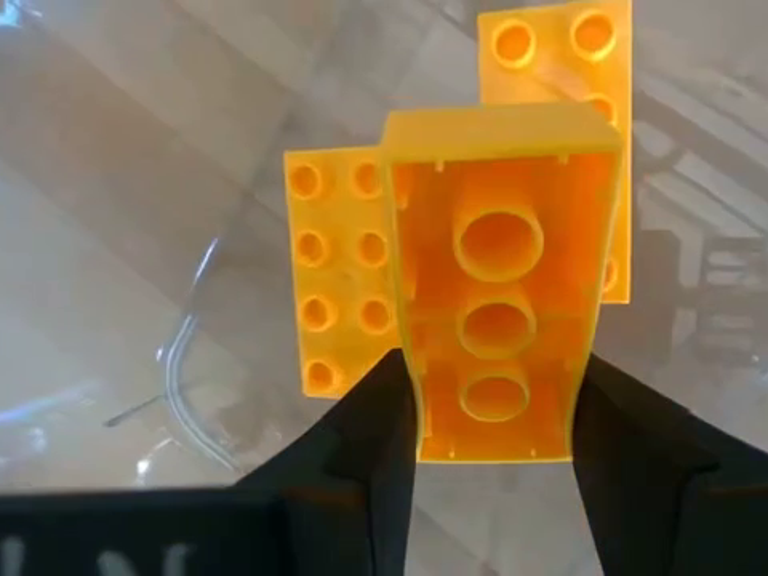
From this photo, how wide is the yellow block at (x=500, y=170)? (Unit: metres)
I'd say 0.032 metres.
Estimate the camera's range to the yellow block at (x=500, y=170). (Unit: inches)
Depth: 2.9 inches.
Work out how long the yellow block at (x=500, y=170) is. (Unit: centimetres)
I'd guess 6.3 centimetres.
